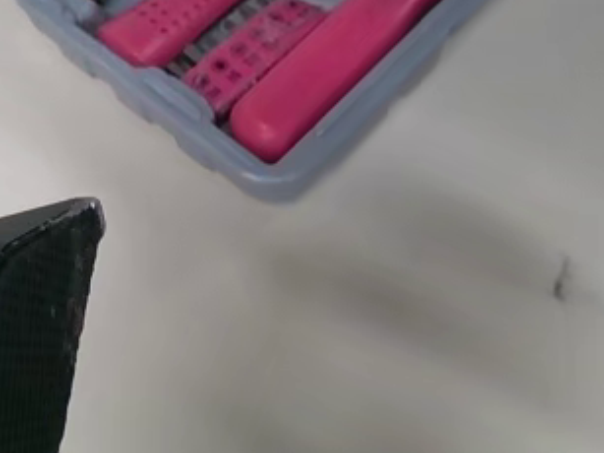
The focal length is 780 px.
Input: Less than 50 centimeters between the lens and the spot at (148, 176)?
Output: Yes
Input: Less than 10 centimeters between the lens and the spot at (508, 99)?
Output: No
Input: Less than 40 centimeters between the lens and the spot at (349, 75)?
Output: Yes
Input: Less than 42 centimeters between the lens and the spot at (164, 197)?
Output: Yes
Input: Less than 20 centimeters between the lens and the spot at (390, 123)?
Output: No
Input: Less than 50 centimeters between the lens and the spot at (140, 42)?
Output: Yes
